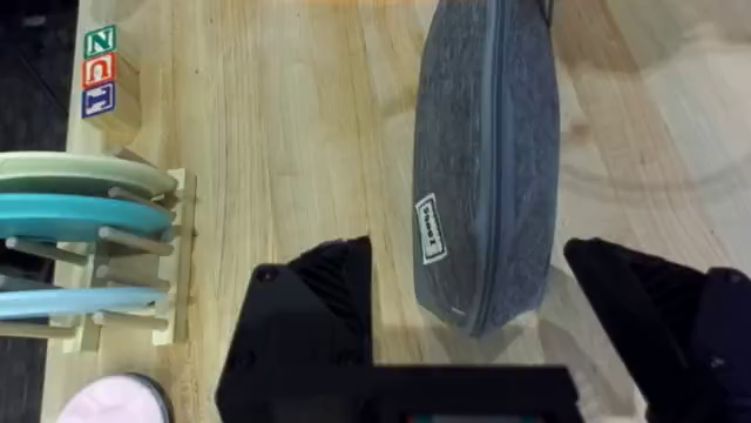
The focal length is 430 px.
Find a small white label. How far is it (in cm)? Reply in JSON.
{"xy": [431, 233], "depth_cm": 23.2}
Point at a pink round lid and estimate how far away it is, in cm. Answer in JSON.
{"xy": [121, 400], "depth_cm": 27.2}
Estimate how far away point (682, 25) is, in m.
0.302
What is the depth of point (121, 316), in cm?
24.4
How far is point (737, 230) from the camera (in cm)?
25.3
